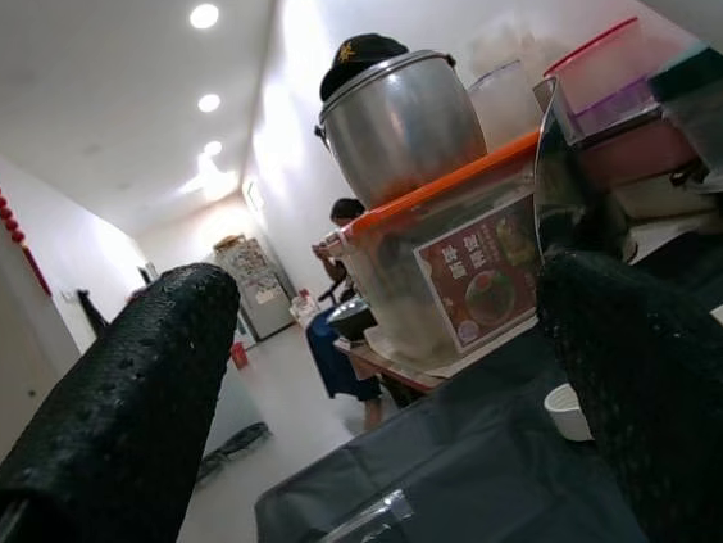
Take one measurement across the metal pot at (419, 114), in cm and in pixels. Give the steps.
Physical size ≈ 29.7 cm
Edges: (336, 157), (465, 92)
Apparent size = √((465 − 336)² + (157 − 92)²) = 144 px
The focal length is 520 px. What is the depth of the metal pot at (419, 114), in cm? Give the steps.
Depth = focal length × physical size / apparent size = 520 × 29.7 / 144 = 107.2 cm
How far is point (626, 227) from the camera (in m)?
1.041
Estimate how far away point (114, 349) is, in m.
0.069
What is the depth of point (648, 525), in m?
0.069
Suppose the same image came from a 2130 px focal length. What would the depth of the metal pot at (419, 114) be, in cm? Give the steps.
Depth = focal length × physical size / apparent size = 2130 × 29.7 / 144 = 439.3 cm
